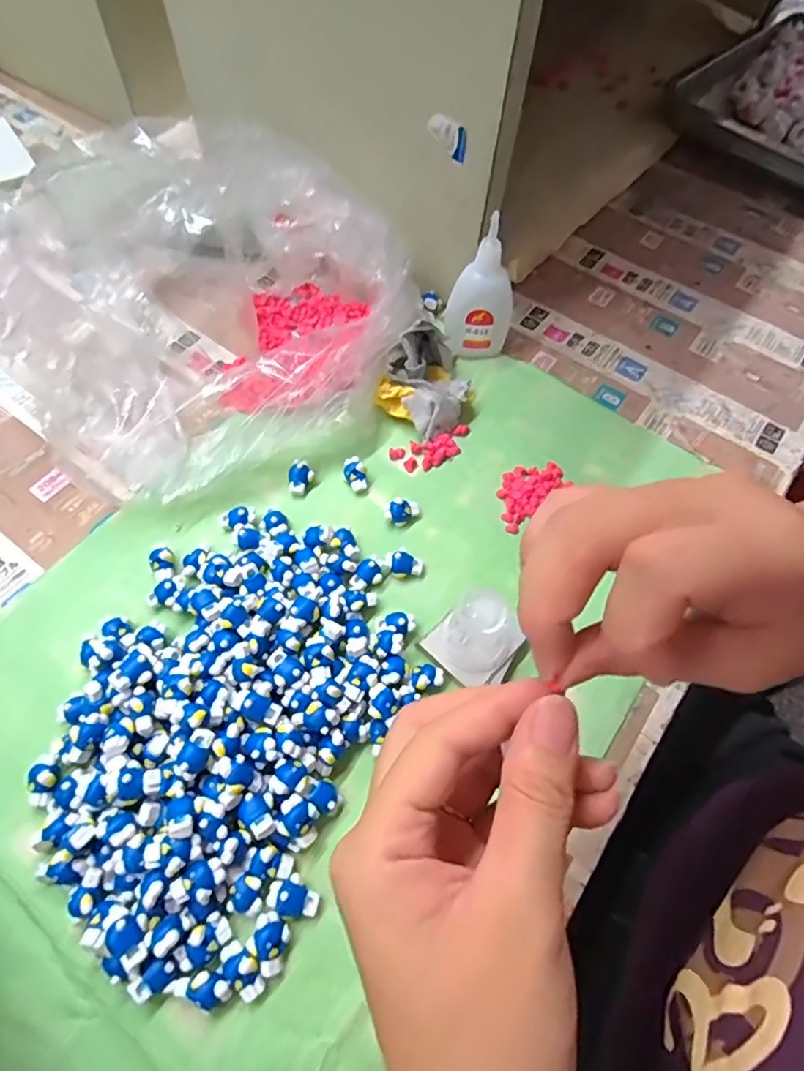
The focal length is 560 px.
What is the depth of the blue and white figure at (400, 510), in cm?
34.3
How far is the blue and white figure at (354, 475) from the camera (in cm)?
35.6
